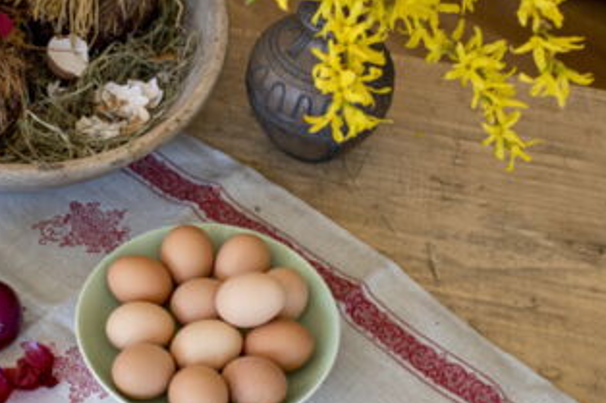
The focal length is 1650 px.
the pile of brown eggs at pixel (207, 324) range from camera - 134 cm
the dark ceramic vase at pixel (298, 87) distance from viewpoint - 148 cm
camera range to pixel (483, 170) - 156 cm
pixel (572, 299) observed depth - 146 cm
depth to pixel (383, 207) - 153 cm
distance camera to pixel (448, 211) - 153 cm
